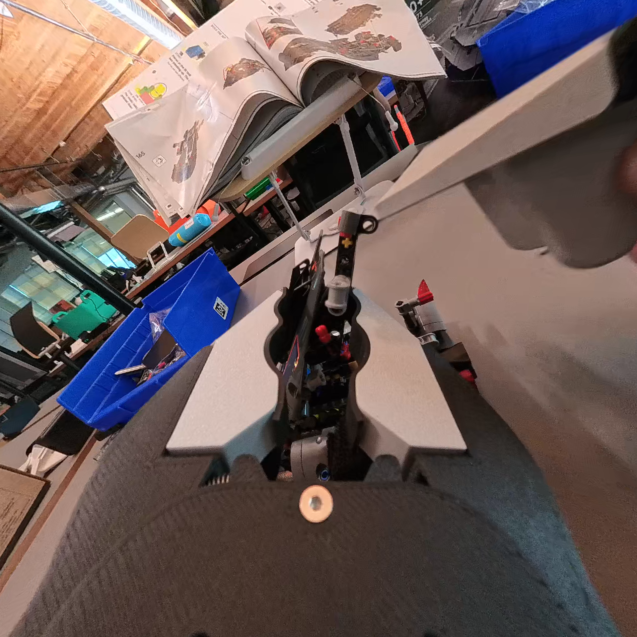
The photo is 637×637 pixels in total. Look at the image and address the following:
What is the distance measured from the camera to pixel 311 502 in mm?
51

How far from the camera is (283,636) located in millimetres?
36

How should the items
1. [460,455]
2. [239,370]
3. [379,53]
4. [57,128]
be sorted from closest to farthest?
[460,455] → [239,370] → [379,53] → [57,128]

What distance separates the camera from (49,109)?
4.421m

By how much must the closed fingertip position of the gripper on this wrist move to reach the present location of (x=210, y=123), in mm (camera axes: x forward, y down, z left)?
(204, -244, 144)

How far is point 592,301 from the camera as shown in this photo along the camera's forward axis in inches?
6.51

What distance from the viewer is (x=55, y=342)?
2.384 metres

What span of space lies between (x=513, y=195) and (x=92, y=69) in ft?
22.140

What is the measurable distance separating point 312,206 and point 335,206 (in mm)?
739

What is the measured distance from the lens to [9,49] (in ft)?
10.095

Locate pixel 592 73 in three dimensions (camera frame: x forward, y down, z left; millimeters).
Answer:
(63, -58, -65)

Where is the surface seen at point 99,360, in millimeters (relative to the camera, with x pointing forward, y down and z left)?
(445, 69, 364)

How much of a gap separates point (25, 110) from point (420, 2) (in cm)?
633.7

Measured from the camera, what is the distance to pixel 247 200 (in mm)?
1884

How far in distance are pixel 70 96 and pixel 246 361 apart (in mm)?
6916

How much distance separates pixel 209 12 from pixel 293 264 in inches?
261.81

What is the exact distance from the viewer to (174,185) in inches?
15.27

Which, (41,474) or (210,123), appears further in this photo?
(41,474)

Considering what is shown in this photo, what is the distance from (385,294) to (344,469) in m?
0.192

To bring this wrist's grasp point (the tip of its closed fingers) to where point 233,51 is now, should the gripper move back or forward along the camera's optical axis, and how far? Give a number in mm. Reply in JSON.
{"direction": "forward", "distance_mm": 234}

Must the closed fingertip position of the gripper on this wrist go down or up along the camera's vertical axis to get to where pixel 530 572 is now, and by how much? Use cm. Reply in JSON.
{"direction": "down", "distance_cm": 5.5}

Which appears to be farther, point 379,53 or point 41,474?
point 41,474

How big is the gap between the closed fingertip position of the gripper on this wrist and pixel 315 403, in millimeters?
75

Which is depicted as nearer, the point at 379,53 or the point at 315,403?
the point at 315,403

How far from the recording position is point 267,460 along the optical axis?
0.599 feet

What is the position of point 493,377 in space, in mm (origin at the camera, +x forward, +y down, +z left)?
(167, 37, -110)

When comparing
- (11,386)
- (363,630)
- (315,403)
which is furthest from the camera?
(11,386)
